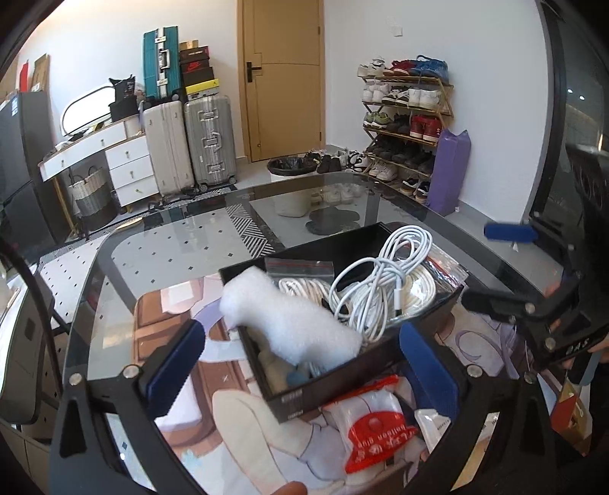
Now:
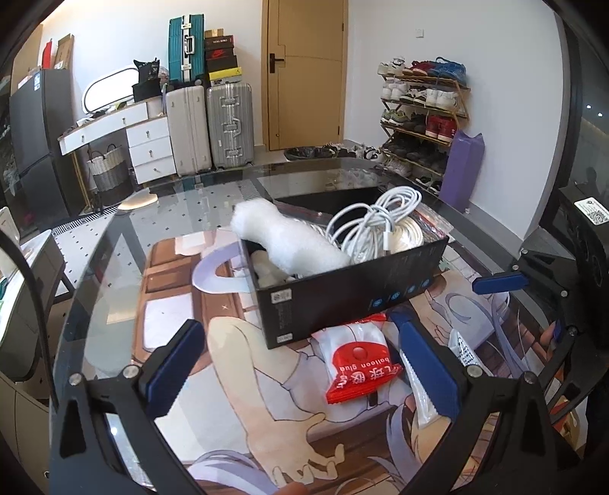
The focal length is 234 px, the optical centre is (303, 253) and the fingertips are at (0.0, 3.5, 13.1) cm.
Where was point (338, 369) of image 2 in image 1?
[355, 444]
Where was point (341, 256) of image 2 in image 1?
[353, 339]
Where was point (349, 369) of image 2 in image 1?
[366, 444]
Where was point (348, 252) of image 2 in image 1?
[358, 325]
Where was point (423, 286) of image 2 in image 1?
[434, 332]
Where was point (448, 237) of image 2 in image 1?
[462, 285]
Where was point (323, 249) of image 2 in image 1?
[332, 337]
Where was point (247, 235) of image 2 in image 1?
[242, 322]
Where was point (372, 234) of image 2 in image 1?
[381, 291]
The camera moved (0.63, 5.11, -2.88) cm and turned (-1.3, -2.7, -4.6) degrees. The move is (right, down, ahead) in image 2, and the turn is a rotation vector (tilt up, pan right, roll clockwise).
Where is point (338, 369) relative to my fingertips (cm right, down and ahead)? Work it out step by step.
Same point in image 1: (355, 444)
Lens distortion: too large to triangulate
Estimated depth ≈ 14.8 cm
Right of the camera ≈ 2.5 cm
Down from the camera ≈ 8.1 cm
Offset = (right, down, depth) - fingertips = (2.5, 8.1, 14.8) - (0.0, 3.5, 13.1) = (2.5, 4.6, 1.7) cm
If I closed now, would that point be between the fingertips? no
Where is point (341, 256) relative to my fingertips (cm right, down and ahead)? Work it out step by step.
Same point in image 1: (353, 339)
Lens distortion: small
With the camera's turn undone = (353, 339) rotated by (1.3, 2.7, 4.6) degrees = (357, 338)
Parallax in y = 338 - 256 = 82 px
Pixels from centre = 338 - 253 = 85 px
Depth = (focal length * move down - pixels from centre * move ahead) / parallax = (234 * 5.11 - 85 * (-2.88)) / 82 = (1195.74 - (-244.8)) / 82 = 1440.54 / 82 = 17.6 cm
Right of the camera ≈ 3.0 cm
Down from the camera ≈ 0.3 cm
Offset = (right, down, depth) - fingertips = (3.0, 0.3, 17.6) - (0.0, 3.5, 13.1) = (3.0, -3.2, 4.5) cm
If I closed now, would that point be between the fingertips? no
